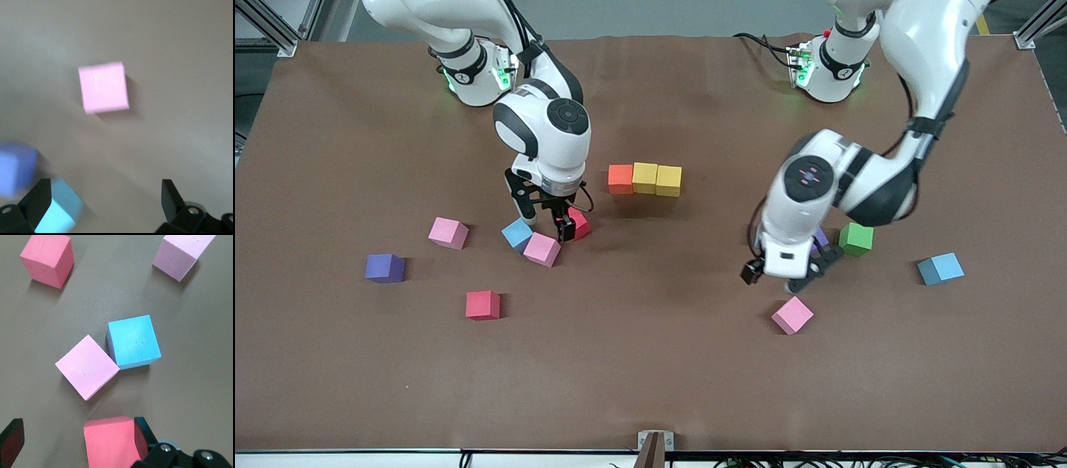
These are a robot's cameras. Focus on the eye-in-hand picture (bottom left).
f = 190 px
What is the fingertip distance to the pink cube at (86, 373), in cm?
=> about 8.5 cm
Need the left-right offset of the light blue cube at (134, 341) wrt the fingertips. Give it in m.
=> right by 0.068 m
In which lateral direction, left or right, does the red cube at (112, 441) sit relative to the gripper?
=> right
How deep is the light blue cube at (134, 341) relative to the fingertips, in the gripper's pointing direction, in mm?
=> about 92 mm
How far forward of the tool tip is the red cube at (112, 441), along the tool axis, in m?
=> about 0.055 m
